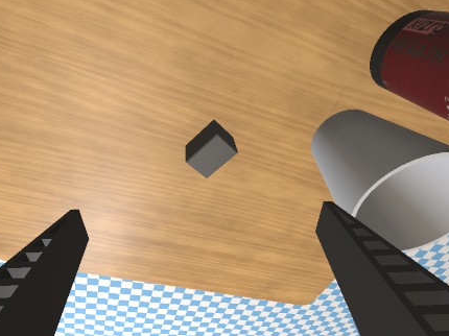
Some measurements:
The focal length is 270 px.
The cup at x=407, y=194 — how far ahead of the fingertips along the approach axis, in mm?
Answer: 83 millimeters
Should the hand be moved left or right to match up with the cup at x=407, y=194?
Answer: Right
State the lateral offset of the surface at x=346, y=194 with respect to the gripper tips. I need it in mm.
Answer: 99 millimeters to the right
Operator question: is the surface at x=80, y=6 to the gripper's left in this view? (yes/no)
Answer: Yes
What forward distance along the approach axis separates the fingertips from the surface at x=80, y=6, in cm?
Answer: 12.9 centimeters
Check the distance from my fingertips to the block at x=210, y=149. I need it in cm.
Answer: 10.8 centimeters
